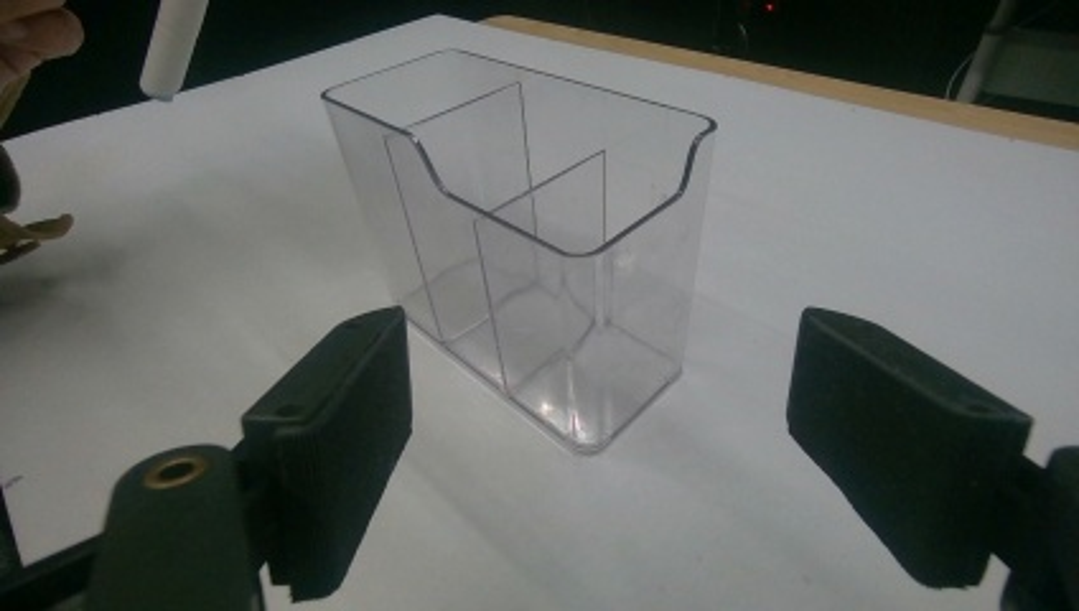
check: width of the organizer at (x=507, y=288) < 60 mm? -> no
